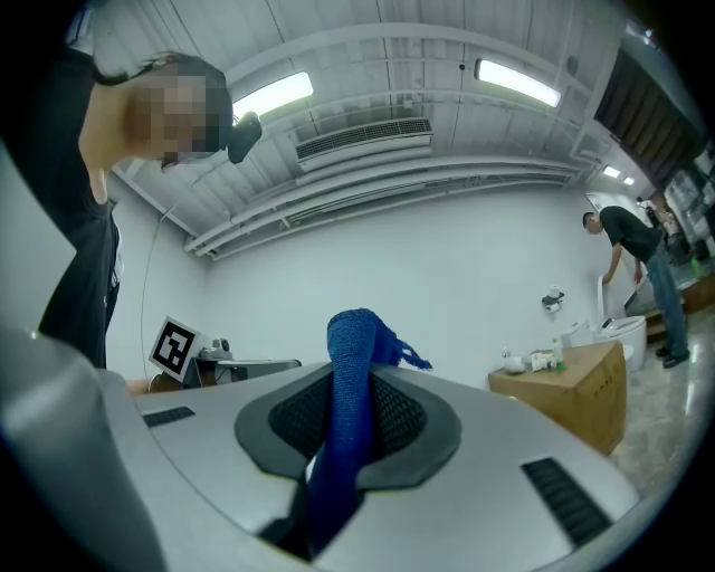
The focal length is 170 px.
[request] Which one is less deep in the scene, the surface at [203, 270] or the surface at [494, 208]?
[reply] the surface at [494, 208]
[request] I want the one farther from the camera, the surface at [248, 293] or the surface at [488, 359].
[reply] the surface at [248, 293]
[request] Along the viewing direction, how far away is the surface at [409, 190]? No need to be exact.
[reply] 1.8 meters
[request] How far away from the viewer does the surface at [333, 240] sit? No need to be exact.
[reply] 1.9 meters
